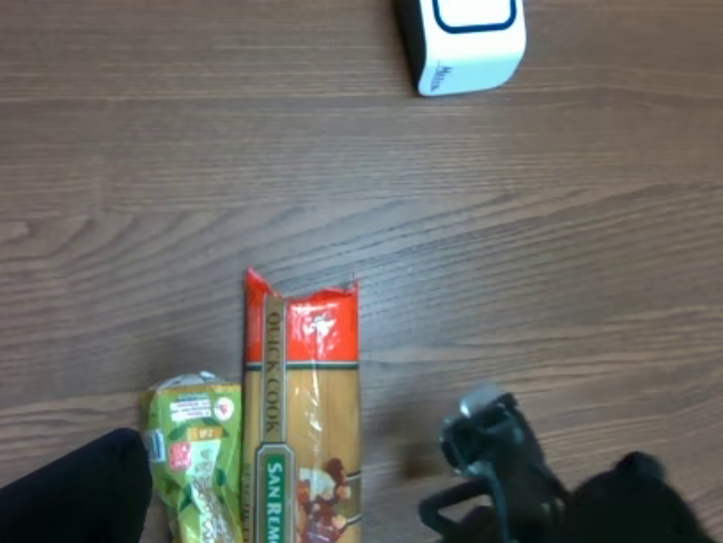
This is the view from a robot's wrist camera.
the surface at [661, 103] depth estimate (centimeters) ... 54.0
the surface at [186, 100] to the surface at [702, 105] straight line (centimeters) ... 49.5
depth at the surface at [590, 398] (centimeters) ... 47.2
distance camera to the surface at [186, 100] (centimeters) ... 46.1
